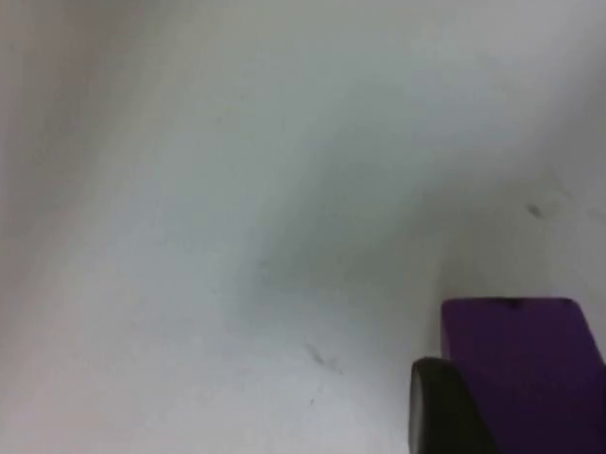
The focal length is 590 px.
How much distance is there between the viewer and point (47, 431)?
0.184 metres

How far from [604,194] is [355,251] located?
6.6cm

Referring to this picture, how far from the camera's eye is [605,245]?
0.156 metres

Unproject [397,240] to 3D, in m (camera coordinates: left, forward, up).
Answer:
(-0.026, 0.164, -0.004)

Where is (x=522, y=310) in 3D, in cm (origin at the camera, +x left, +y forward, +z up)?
(-4.7, 12.8, -1.8)

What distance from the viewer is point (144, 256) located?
0.581ft

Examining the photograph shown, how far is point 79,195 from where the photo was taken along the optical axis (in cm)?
17.9

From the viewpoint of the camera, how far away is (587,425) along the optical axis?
10.8cm

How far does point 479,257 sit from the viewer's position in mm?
161

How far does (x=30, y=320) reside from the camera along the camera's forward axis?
184mm

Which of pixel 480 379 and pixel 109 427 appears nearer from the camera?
pixel 480 379

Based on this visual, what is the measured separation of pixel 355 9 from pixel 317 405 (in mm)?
111

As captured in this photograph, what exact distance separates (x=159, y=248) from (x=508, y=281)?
99 mm

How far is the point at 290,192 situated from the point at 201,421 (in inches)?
2.86

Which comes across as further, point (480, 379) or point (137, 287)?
point (137, 287)

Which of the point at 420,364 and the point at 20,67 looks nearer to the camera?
the point at 420,364

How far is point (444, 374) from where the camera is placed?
0.106 metres

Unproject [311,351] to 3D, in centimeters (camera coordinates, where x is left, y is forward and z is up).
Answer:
(-0.3, 17.0, -3.6)

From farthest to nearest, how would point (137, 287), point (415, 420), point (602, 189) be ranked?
point (137, 287)
point (602, 189)
point (415, 420)

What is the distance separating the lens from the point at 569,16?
155mm

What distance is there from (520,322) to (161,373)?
10.4 cm

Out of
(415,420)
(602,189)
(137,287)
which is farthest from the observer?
(137,287)

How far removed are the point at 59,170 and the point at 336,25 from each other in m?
0.092
